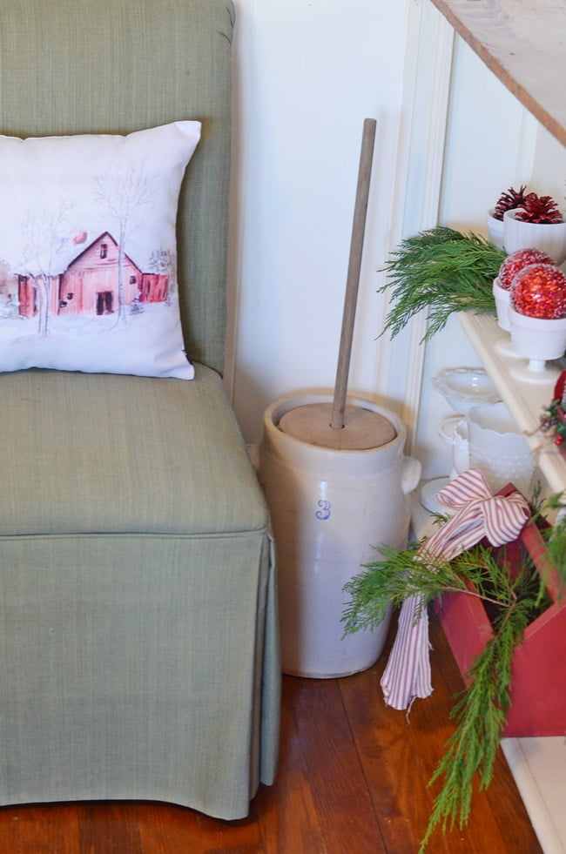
**Question:** What's the cedar greenery sprig @ column 440, row 278's width? Don't use digits.
**Answer:** fourteen centimetres

**Question:** Need to know how long the red striped ticking bow is before moving on. Don't use digits.
**Answer:** twenty-seven centimetres

